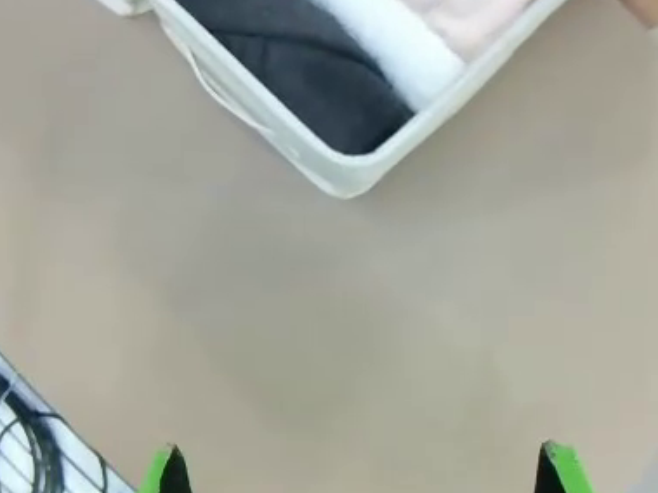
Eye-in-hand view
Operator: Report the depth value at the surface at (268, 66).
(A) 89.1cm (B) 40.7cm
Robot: B
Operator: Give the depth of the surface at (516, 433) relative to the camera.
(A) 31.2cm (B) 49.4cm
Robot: B
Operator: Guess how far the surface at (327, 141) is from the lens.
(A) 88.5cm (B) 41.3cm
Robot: B
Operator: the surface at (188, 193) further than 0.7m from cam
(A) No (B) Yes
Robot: A
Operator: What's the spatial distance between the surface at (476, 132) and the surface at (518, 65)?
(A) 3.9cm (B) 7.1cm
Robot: B
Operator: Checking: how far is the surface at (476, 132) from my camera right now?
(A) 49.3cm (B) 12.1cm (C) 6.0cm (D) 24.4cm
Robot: A
